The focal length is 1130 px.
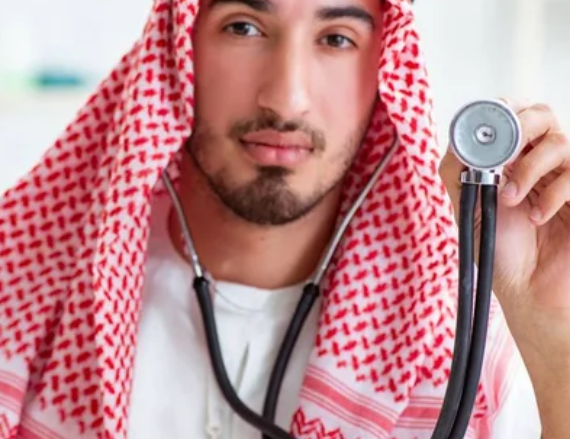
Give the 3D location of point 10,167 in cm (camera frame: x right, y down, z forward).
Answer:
(-86, -16, 349)

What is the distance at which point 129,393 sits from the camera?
5.32 feet

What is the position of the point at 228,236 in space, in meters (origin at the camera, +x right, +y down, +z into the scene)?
(-0.09, 0.03, 1.74)

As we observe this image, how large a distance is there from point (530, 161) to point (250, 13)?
505 mm

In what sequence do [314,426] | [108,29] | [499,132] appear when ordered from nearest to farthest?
1. [499,132]
2. [314,426]
3. [108,29]

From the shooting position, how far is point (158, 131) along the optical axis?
1618mm

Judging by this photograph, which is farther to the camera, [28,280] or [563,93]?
[563,93]

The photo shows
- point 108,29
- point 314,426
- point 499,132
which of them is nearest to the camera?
point 499,132

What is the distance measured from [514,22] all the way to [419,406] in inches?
78.1

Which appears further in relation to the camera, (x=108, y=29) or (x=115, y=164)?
(x=108, y=29)

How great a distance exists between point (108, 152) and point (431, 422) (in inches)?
24.0

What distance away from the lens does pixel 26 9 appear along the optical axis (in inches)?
135

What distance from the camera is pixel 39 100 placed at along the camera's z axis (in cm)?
313

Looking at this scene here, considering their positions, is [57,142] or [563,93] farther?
[563,93]

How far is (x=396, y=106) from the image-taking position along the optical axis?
159 cm

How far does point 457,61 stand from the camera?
3.49 m

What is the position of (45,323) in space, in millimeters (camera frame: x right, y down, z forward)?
(-346, 151, 1626)

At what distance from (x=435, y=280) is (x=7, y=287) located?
62 cm

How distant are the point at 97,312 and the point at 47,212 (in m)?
0.23

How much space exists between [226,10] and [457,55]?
6.43ft

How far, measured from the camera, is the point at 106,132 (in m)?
1.72

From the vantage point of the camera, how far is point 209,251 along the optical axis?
5.76 ft

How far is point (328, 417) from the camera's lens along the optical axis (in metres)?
1.55
